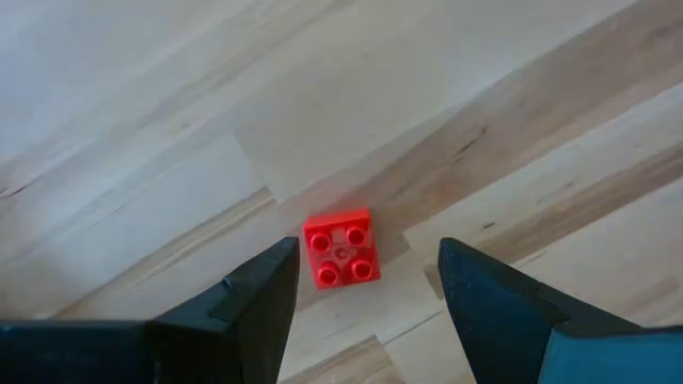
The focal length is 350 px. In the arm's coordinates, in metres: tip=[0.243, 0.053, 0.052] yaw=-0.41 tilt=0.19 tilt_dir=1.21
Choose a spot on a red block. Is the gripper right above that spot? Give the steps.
Red block: at (342, 249)
Going straight down, the gripper lands at: (367, 220)
Error right in the image ≈ -0.012 m
Error up in the image ≈ -0.013 m
Image right, in the arm's axes = (cos(yaw), sin(yaw)) = (cos(-0.41), sin(-0.41)) = (0.917, -0.399)
Image up, in the arm's axes = (-sin(yaw), cos(yaw)) = (0.399, 0.917)
Move = error right × image right + error up × image up = -0.012 × (0.917, -0.399) + (-0.013) × (0.399, 0.917) = (-0.016, -0.007) m
New position = tip + move = (0.243, 0.053) + (-0.016, -0.007) = (0.227, 0.046) m
Length of the move = √((-0.016)² + (-0.007)²) = 0.017 m
Lined up (within 0.02 m)? 0.017 < 0.02, so yes
